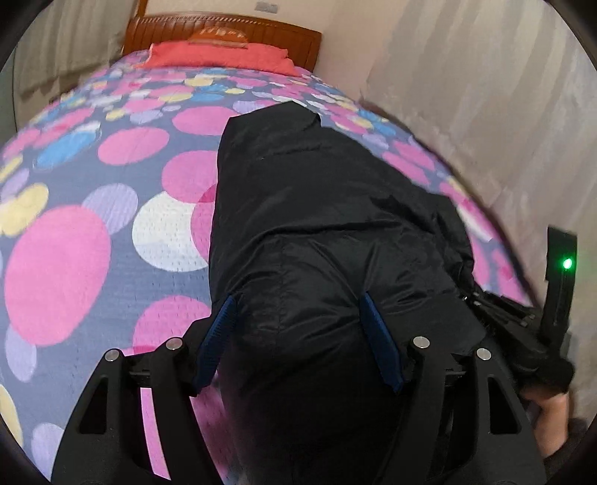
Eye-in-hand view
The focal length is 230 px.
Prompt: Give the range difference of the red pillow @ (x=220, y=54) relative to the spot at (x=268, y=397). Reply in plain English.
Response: Roughly 0.783 m.

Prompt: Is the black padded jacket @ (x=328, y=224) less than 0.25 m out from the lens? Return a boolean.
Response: true

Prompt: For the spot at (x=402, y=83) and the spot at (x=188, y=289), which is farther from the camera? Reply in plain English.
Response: The spot at (x=402, y=83) is deeper.

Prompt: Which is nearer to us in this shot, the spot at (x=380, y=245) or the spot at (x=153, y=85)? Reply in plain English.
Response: Going with the spot at (x=380, y=245).

